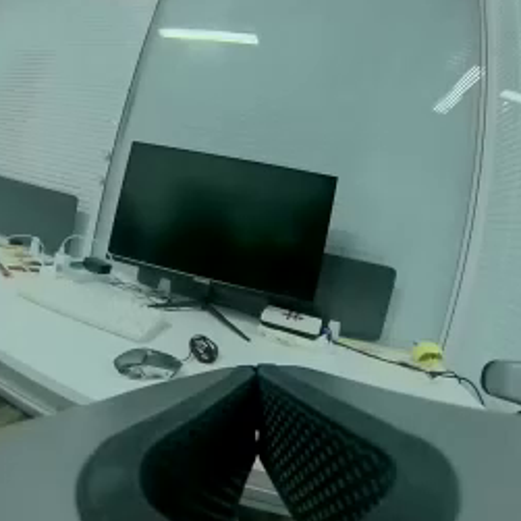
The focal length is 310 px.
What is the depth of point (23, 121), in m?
1.161
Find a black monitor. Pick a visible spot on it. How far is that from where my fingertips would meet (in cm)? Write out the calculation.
Where the fingertips would meet: at (275, 360), depth ≈ 11.0 cm
Black monitor: at (221, 221), depth ≈ 85.7 cm
Forward = object depth - fingertip depth = 85.7 - 11.0 = 74.7 cm
Right of the fingertips ≈ -9.9 cm
Down from the fingertips ≈ -4.2 cm
Straight-line distance = √(forward² + right² + down²) = √(74.7² + (-9.9)² + (-4.2)²) = 75.5 cm
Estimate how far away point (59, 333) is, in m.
0.555
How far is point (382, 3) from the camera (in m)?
0.986
